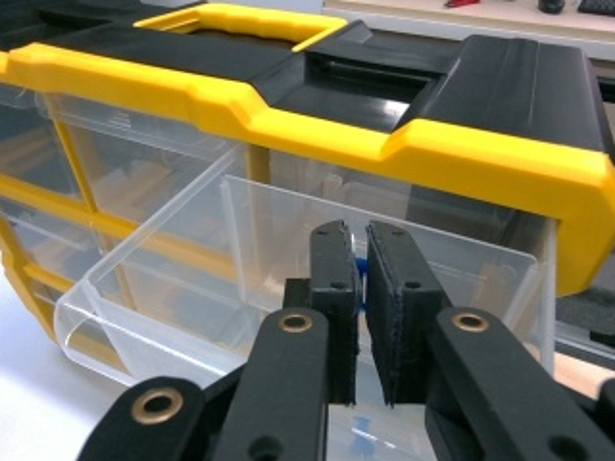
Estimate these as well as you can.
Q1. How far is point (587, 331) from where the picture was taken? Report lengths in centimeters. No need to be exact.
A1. About 115 centimeters from the camera.

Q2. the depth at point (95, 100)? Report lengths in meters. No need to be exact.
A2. The camera is 0.19 meters from point (95, 100).

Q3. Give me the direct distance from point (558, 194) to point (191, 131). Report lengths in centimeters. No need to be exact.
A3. Roughly 14 centimeters in a straight line.

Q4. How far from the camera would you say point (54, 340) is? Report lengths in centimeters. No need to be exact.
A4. Point (54, 340) sits about 43 centimeters away.

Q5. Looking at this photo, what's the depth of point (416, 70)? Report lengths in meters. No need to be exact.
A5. Roughly 0.19 meters.

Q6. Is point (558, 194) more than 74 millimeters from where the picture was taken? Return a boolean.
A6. True

